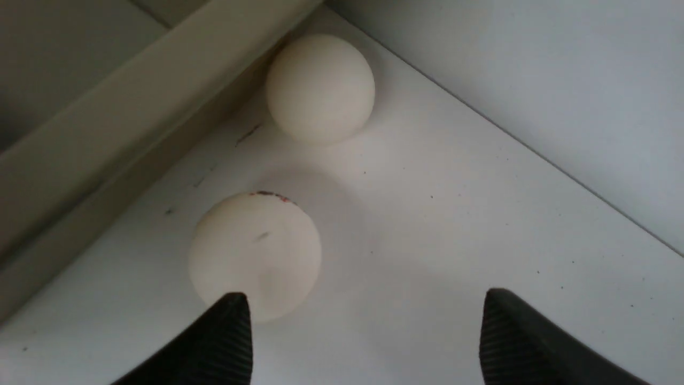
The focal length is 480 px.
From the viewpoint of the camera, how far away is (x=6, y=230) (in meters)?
0.075

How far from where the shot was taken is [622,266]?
0.199 m

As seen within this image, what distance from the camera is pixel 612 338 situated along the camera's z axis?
0.185m

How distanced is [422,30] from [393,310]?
0.121 metres

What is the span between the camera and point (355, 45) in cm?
21.7

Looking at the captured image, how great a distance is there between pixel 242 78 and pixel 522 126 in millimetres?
123

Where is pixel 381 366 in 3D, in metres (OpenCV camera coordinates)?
(0.010, 0.056, 0.164)

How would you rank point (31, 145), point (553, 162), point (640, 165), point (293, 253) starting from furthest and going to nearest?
point (553, 162) > point (640, 165) > point (293, 253) > point (31, 145)

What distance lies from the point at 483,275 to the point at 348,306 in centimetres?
5.4

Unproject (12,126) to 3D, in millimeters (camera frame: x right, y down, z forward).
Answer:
(-117, -26, 168)

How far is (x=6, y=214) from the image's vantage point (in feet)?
0.246

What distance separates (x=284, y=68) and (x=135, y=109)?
88mm

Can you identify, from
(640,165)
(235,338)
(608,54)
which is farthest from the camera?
(640,165)

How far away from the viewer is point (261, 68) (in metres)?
0.180

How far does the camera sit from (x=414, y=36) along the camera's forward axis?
0.710 ft

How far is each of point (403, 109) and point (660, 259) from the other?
0.124 metres

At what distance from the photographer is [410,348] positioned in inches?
6.63

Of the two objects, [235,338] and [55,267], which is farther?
[55,267]

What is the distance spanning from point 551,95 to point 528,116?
0.64 inches

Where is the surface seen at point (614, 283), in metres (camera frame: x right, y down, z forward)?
(0.105, 0.033, 0.195)

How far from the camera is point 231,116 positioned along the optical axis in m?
0.191

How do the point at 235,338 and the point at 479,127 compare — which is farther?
the point at 479,127

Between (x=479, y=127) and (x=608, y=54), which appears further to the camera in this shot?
(x=479, y=127)
